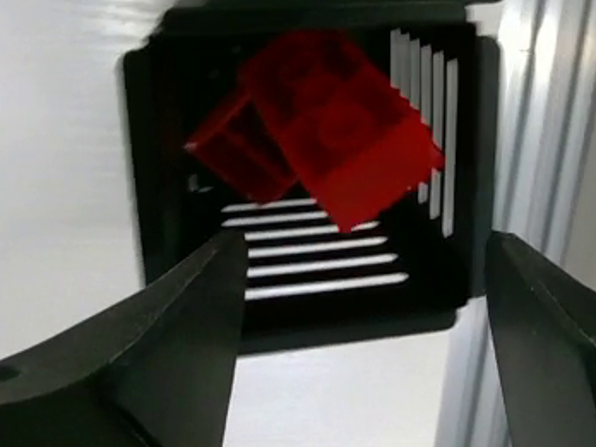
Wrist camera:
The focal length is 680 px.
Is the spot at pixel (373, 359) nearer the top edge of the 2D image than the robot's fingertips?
No.
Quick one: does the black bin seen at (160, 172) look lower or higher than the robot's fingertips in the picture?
The black bin seen at (160, 172) is higher in the picture.
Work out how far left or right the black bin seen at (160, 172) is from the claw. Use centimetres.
For the black bin seen at (160, 172): 4.8 cm left.
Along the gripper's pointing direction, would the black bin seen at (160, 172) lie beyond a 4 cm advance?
no
